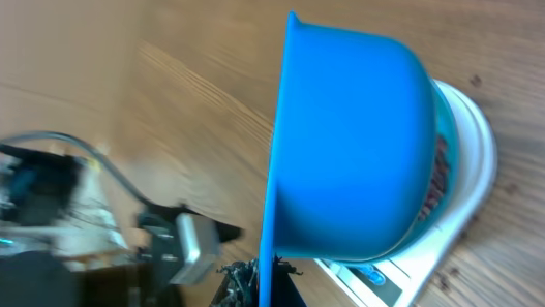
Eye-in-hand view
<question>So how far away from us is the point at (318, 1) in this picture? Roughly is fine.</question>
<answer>0.46 meters</answer>
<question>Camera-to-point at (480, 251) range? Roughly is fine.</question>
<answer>0.28 meters</answer>
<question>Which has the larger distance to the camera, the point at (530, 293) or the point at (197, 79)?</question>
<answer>The point at (197, 79)</answer>
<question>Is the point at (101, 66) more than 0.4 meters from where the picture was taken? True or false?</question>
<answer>True</answer>
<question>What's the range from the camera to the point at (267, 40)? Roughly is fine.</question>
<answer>0.52 meters</answer>
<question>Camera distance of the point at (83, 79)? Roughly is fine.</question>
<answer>0.86 meters</answer>
